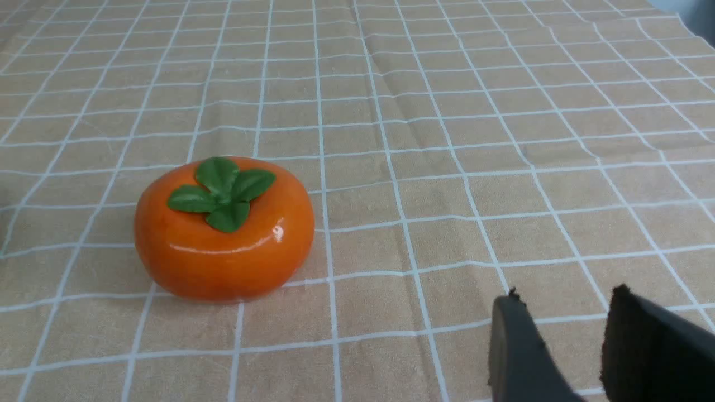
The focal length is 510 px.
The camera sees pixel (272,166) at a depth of 27.2 centimetres.
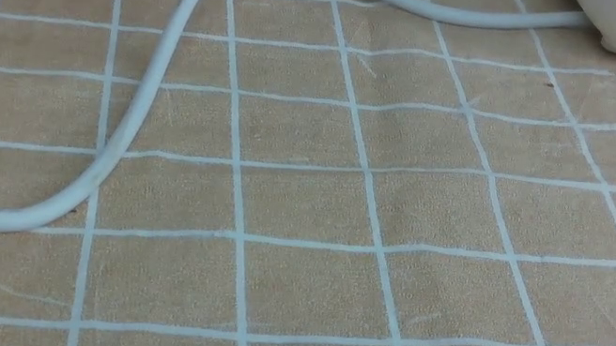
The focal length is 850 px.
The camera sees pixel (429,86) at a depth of 37.2 centimetres.
